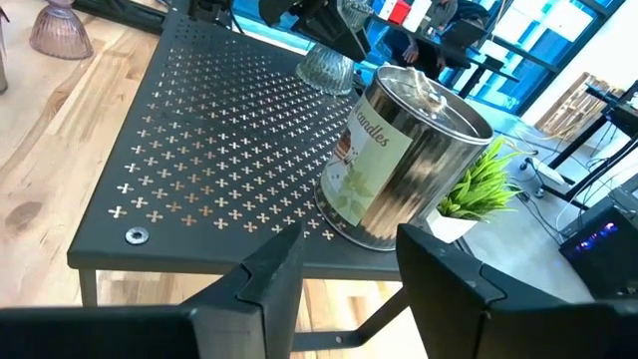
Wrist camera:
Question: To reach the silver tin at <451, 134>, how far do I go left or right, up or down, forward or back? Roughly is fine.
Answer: right: 5 centimeters, up: 2 centimeters, forward: 6 centimeters

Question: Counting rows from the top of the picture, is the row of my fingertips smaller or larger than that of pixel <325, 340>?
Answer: smaller

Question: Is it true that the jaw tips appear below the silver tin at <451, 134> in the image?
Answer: yes

